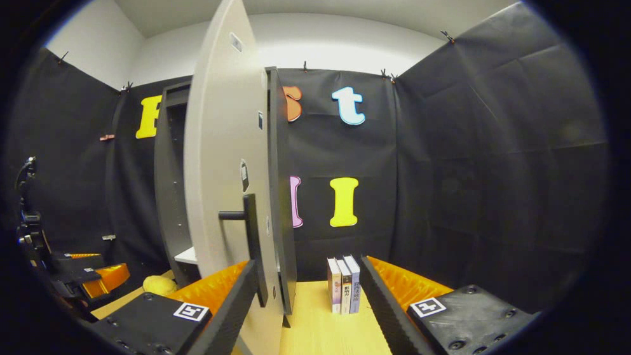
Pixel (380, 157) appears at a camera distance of 102.9 cm.
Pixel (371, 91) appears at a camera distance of 102.6 cm.
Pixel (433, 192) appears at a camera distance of 82.8 cm.
